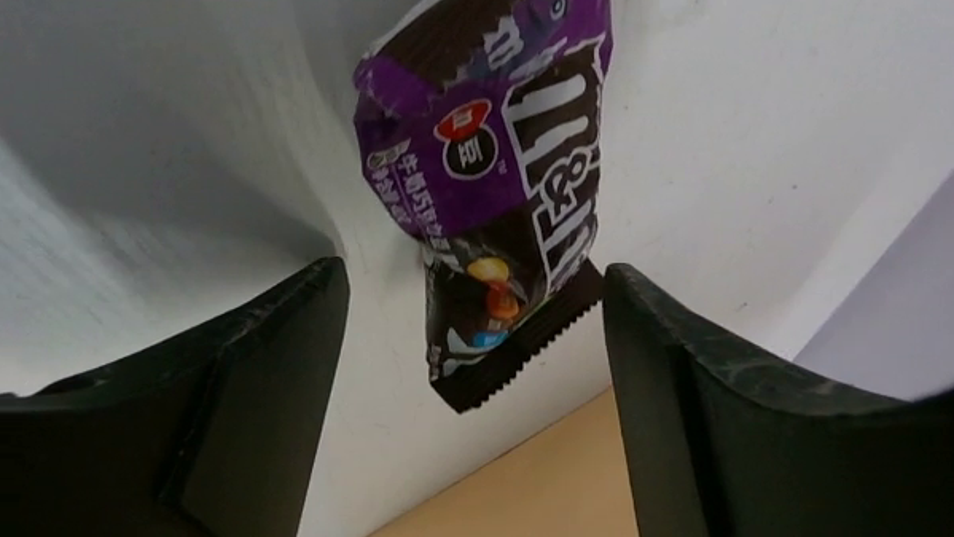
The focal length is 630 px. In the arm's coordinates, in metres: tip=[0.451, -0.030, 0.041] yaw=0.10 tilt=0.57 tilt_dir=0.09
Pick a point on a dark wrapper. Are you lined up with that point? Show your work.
Dark wrapper: pixel (477, 120)
Spot straight below the gripper: (472, 269)
Gap right in the image ≈ 0.002 m
Gap up in the image ≈ 0.050 m
Image right, in the arm's axes = (cos(yaw), sin(yaw)) = (cos(0.10), sin(0.10)) = (0.995, 0.100)
Image up, in the arm's axes = (-sin(yaw), cos(yaw)) = (-0.100, 0.995)
Move = gap right × image right + gap up × image up = 0.002 × (0.995, 0.100) + 0.050 × (-0.100, 0.995) = (-0.003, 0.050) m
Target = tip + move = (0.451, -0.030) + (-0.003, 0.050) = (0.448, 0.020) m
Length of the move = √((-0.003)² + 0.050²) = 0.050 m
Lined up (within 0.02 m)? 0.050 ≥ 0.02, so no
